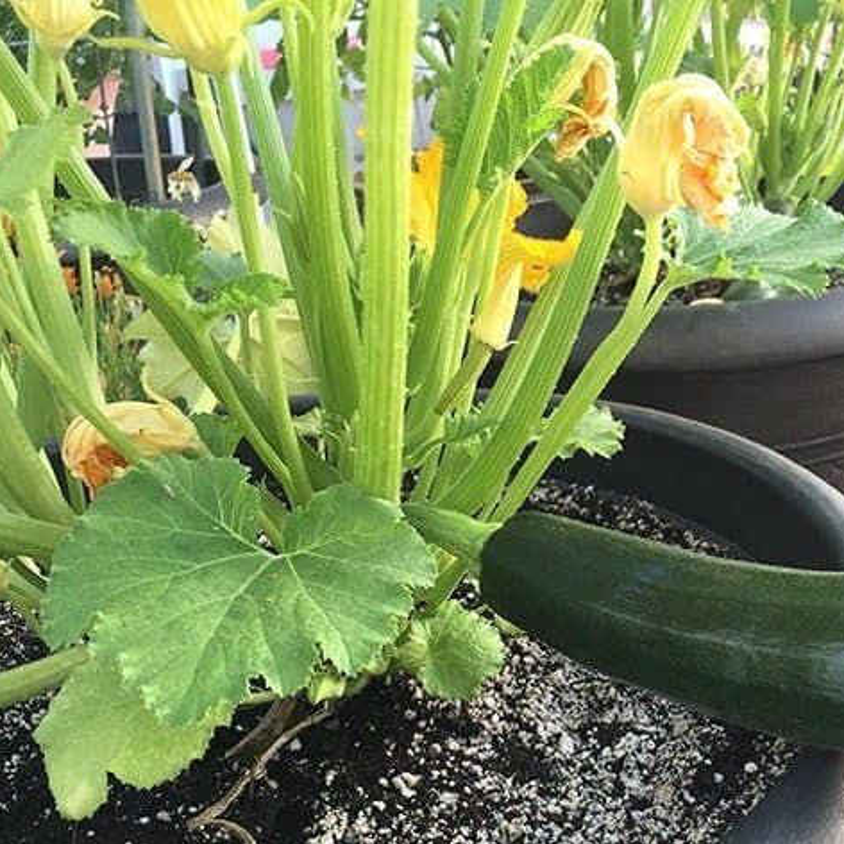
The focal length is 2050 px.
**Question:** Given the dark green zucchini at (798, 642) and the gray plastic pot at (828, 353), return the one farther from the camera.
**Answer:** The gray plastic pot.

**Question:** What's the 3D distance the gray plastic pot at (828, 353) to the dark green zucchini at (798, 642)?
**Answer:** 22.0 in.

